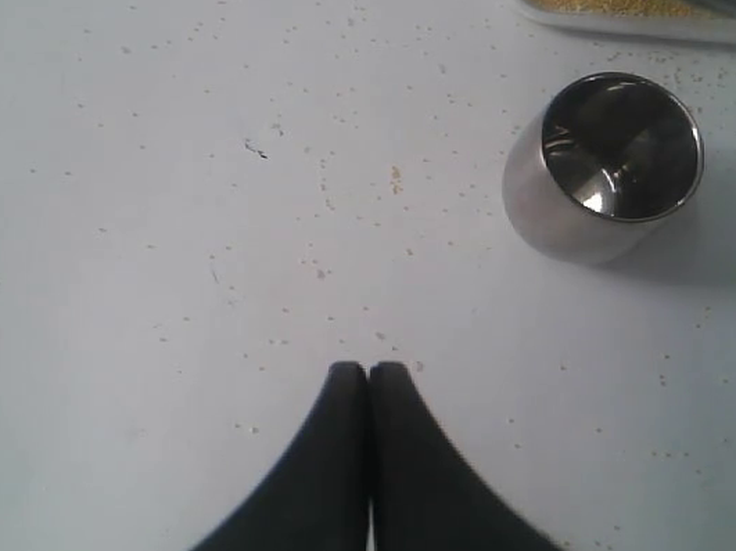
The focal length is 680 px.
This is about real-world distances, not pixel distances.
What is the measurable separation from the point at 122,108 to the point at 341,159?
117 millimetres

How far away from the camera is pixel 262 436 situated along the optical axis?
311 millimetres

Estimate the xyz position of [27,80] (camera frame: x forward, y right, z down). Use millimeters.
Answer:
(350, -177, -101)

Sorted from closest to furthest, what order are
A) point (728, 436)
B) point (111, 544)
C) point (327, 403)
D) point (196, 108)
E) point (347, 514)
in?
point (347, 514) → point (327, 403) → point (111, 544) → point (728, 436) → point (196, 108)

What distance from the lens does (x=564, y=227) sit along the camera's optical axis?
0.942 feet

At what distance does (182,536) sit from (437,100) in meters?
0.241

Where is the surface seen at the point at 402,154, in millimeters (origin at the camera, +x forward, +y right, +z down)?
(349, 18, -63)

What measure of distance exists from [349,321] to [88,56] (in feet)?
0.652

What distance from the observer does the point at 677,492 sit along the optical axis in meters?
0.313

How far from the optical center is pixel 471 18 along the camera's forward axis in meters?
0.371

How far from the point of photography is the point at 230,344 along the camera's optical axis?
321 mm

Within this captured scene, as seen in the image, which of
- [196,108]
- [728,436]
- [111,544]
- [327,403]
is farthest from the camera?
[196,108]

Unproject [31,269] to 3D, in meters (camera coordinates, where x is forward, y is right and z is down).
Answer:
(0.325, -0.160, -0.003)

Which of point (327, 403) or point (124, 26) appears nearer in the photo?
point (327, 403)

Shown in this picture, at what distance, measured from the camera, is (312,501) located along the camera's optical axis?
77 millimetres

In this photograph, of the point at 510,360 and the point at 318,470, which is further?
the point at 510,360

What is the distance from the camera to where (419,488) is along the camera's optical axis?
0.080 meters

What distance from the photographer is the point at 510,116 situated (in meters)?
0.357

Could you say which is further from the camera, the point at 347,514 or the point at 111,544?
the point at 111,544

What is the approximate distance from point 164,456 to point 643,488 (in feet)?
0.695

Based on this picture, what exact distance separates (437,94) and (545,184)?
107 millimetres

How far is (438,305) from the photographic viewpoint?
33.0 cm

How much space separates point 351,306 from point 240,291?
0.054m
